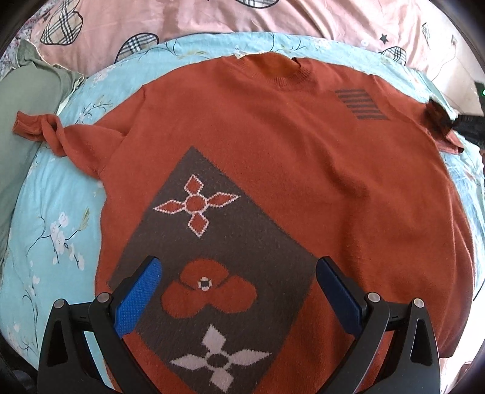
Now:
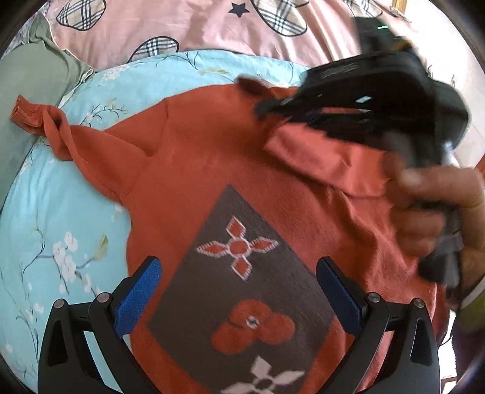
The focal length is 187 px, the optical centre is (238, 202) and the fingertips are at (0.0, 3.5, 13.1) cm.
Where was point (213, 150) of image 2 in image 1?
[180, 119]
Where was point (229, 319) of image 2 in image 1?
[179, 279]
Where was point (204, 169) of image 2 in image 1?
[170, 137]
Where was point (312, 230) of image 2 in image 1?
[283, 182]
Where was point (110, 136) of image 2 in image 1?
[97, 127]
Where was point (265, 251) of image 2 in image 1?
[223, 206]
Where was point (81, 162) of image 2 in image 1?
[74, 154]
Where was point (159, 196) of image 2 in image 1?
[128, 166]
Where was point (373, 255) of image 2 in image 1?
[366, 210]
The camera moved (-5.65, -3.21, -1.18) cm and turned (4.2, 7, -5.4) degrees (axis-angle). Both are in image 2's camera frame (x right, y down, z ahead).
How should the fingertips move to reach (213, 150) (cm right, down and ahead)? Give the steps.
In image 1: (180, 119)
Lens distortion: too large to triangulate
Depth ~ 21.2 cm
Right of the camera ~ -2.9 cm
Down from the camera ~ -6.1 cm
From the fingertips = (right, down, depth) - fingertips = (-2.9, -6.1, 21.2) - (0.0, 3.5, 13.1) = (-2.9, -9.6, 8.1) cm
Would the fingertips close on that exact spot? no
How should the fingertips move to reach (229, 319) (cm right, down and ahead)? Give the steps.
In image 1: (179, 279)
Lens distortion: large, but it mostly cancels out here
Without the rotation = (179, 279) rotated by (-4.2, -7, 5.4) degrees = (142, 292)
Shift in x = 142 - 229 = -87 px
Pixels from centre = 142 - 238 = -96 px
Depth = (focal length * move right - pixels from centre * move ahead) / shift = (187 * (-5.65) - (-96) * (-1.18)) / (-87) = (-1056.55 - 113.28) / (-87) = -1169.83 / (-87) = 13.4 cm
Right of the camera ~ -0.8 cm
Down from the camera ~ 9.8 cm
From the fingertips = (right, down, depth) - fingertips = (-0.8, 9.8, 13.4) - (0.0, 3.5, 13.1) = (-0.8, 6.3, 0.3) cm
Would the fingertips close on that exact spot? no
